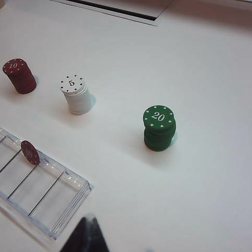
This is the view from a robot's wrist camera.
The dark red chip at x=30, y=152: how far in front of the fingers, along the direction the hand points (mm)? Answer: 202 mm.
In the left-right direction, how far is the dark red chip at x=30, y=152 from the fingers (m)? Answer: Left by 0.109 m.
